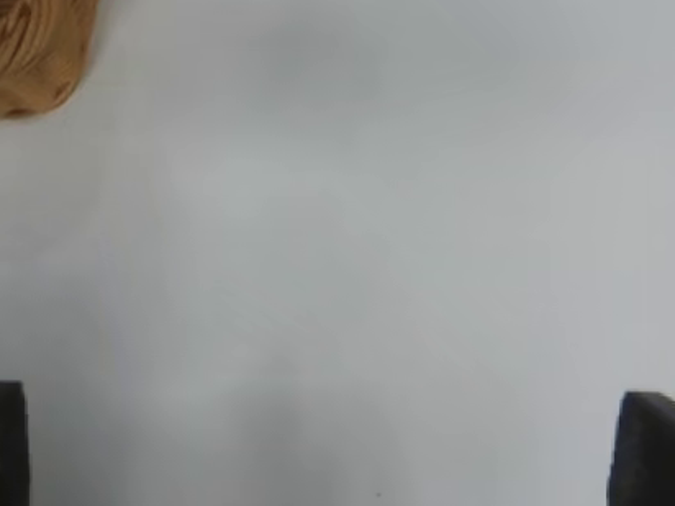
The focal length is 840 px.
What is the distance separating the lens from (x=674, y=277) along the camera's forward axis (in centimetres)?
34.7

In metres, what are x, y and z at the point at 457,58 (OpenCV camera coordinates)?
(0.056, -0.090, 0.381)

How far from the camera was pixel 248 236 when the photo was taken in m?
0.357

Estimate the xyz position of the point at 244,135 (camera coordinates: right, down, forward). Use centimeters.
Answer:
(-4.1, -5.3, 37.2)

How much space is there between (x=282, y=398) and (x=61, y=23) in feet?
0.571

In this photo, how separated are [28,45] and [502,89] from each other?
0.663 ft

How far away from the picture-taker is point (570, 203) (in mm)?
359

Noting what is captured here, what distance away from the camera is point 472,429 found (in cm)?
32.6

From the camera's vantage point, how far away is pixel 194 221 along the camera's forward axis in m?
0.359

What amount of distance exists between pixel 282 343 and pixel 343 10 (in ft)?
0.526

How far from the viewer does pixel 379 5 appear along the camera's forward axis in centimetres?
38.8

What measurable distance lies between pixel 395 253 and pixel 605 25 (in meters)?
0.149

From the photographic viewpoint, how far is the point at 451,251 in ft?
1.157

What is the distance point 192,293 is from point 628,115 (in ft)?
0.680

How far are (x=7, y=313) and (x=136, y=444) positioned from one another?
8.0cm

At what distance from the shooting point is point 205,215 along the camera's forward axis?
360mm

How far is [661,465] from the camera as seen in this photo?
10.8 centimetres

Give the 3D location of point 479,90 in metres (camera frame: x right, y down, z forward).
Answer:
(0.065, -0.074, 0.377)
